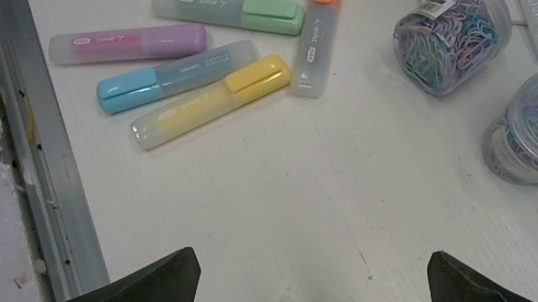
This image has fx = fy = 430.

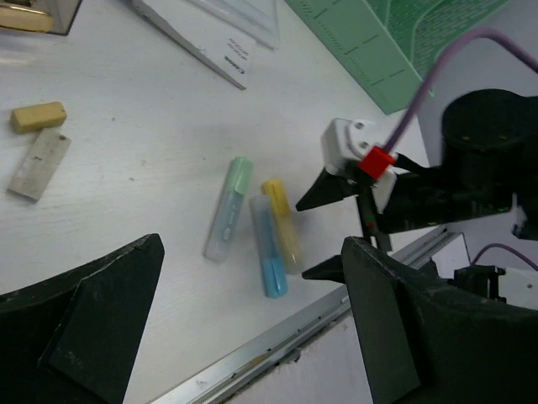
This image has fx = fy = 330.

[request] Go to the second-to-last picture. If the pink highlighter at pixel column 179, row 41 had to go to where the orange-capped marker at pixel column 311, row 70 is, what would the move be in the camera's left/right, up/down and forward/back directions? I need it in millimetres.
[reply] Right 96 millimeters / down 24 millimeters / back 5 millimeters
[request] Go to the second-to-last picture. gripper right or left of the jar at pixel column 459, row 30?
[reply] Left
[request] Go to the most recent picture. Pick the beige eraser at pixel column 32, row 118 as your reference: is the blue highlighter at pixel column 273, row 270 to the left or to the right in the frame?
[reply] Right
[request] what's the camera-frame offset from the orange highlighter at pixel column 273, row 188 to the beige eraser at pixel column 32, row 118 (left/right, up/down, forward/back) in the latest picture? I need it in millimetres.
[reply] Left 179 millimeters / up 43 millimeters / back 154 millimeters
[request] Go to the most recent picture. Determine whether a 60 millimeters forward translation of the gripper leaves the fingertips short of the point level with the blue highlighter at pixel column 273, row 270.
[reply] Yep
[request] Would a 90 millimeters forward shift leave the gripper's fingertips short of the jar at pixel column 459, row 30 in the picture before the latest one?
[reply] Yep
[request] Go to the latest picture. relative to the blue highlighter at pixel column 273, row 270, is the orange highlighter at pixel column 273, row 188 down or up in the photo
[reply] Up
